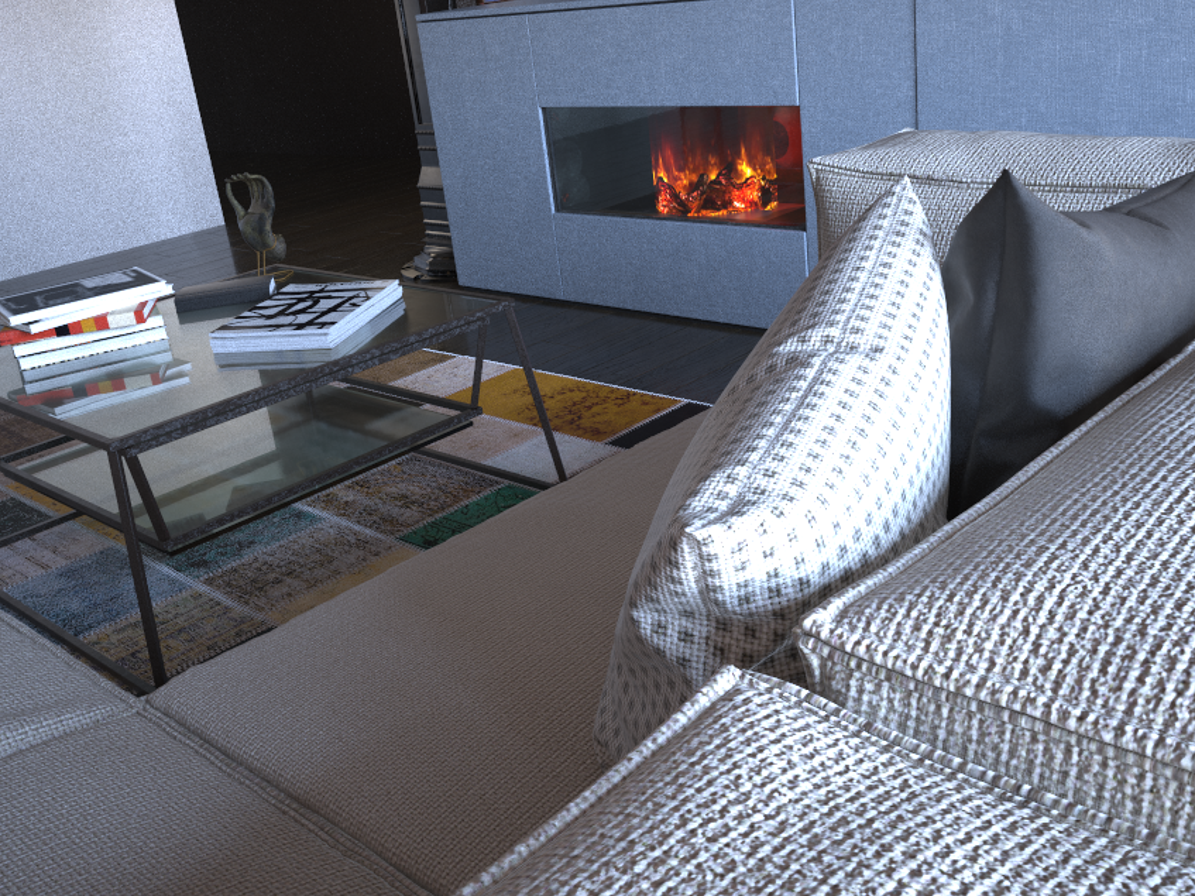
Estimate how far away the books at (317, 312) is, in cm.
219.5
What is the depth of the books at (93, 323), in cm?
224.5
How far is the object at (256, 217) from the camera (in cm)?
254.0
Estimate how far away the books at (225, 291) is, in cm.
245.1
